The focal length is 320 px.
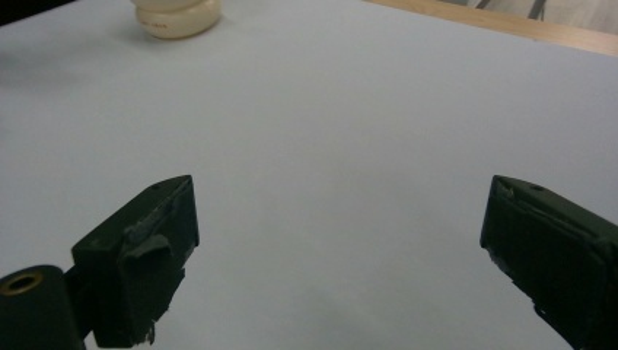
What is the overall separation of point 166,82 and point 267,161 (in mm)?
162

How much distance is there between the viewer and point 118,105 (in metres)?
0.30

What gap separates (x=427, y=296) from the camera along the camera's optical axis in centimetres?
16.1

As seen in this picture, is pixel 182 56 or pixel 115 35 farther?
pixel 115 35

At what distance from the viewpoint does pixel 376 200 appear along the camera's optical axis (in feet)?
0.67

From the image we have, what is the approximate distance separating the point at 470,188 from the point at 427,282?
0.241ft

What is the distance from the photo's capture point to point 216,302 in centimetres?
16.8

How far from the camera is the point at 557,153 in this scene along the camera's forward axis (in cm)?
21.7

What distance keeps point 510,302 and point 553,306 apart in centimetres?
10.4

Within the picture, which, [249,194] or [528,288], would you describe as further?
[249,194]

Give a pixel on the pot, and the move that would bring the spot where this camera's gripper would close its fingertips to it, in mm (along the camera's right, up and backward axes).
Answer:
(177, 16), offset (-158, 186, -246)

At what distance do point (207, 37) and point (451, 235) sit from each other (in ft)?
1.13

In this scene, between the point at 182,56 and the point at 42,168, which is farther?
the point at 182,56

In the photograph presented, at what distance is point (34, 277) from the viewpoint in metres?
0.06

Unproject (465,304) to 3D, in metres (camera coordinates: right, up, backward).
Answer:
(0.079, -0.065, -0.157)

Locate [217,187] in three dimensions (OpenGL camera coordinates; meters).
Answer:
(-0.063, -0.009, -0.221)

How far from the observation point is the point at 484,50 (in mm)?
316

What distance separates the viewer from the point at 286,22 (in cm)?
39.0
